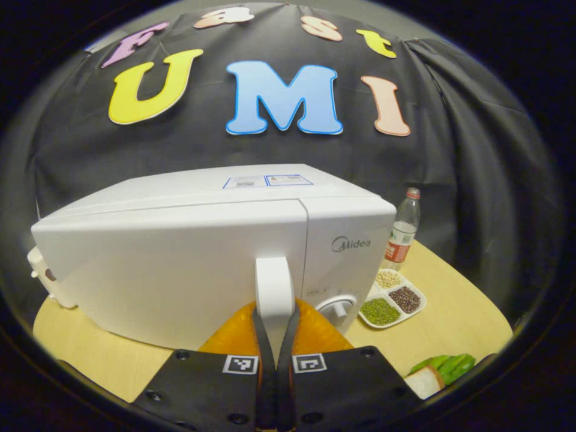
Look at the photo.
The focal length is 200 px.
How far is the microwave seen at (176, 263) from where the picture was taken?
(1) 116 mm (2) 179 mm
(1)
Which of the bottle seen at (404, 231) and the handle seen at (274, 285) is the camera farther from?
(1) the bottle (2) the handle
(1)
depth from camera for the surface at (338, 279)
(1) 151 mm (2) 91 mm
(1)
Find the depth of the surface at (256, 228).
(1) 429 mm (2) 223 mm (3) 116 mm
(3)
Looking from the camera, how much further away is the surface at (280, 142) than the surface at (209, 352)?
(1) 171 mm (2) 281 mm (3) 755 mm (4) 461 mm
(4)
